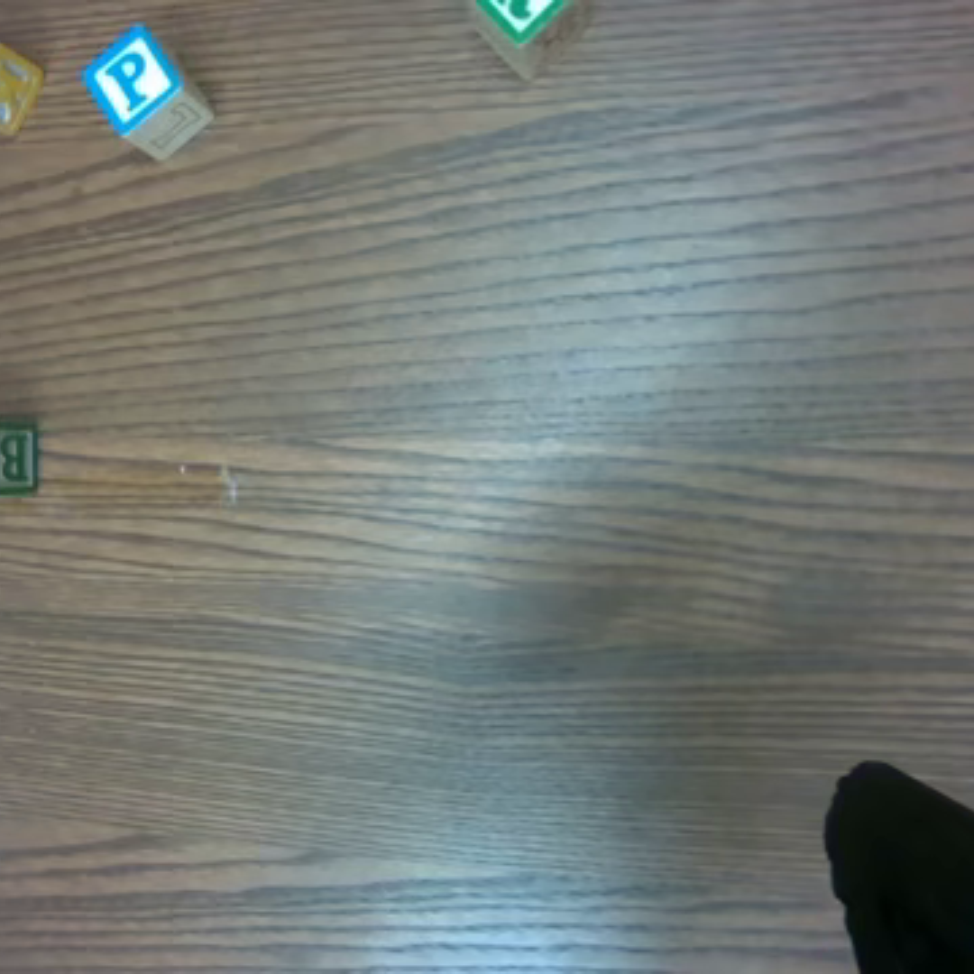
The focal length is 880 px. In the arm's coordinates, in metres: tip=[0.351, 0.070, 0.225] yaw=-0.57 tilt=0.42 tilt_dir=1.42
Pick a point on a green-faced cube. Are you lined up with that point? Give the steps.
Green-faced cube: pixel (14, 431)
Where the gripper would land: (540, 547)
Offset right in the image ≈ -0.208 m
Offset up in the image ≈ 0.041 m
Image right, in the arm's axes = (cos(yaw), sin(yaw)) = (cos(-0.57), sin(-0.57)) = (0.842, -0.540)
Image up, in the arm's axes = (-sin(yaw), cos(yaw)) = (0.540, 0.842)
Move = offset right × image right + offset up × image up = -0.208 × (0.842, -0.540) + 0.041 × (0.540, 0.842) = (-0.153, 0.147) m
Goal = tip + move = (0.351, 0.070) + (-0.153, 0.147) = (0.198, 0.217) m
Length of the move = √((-0.153)² + 0.147²) = 0.212 m
Lined up (within 0.02 m)? 0.212 ≥ 0.02, so no
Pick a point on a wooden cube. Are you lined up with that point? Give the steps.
Wooden cube: pixel (158, 112)
Where the gripper would land: (540, 547)
Offset right in the image ≈ -0.139 m
Offset up in the image ≈ 0.158 m
Image right, in the arm's axes = (cos(yaw), sin(yaw)) = (cos(-0.57), sin(-0.57)) = (0.842, -0.540)
Image up, in the arm's axes = (-sin(yaw), cos(yaw)) = (0.540, 0.842)
Move = offset right × image right + offset up × image up = -0.139 × (0.842, -0.540) + 0.158 × (0.540, 0.842) = (-0.032, 0.208) m
Goal = tip + move = (0.351, 0.070) + (-0.032, 0.208) = (0.319, 0.278) m
Length of the move = √((-0.032)² + 0.208²) = 0.210 m
Lined up (within 0.02 m)? 0.210 ≥ 0.02, so no
